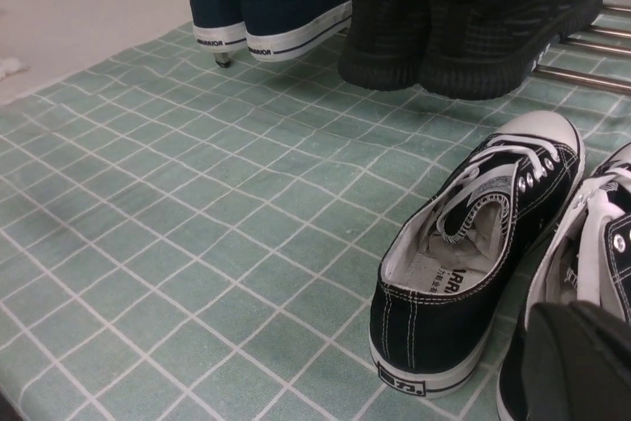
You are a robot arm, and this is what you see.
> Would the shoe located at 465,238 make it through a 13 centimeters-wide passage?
yep
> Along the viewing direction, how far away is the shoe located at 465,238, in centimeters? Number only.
30.7
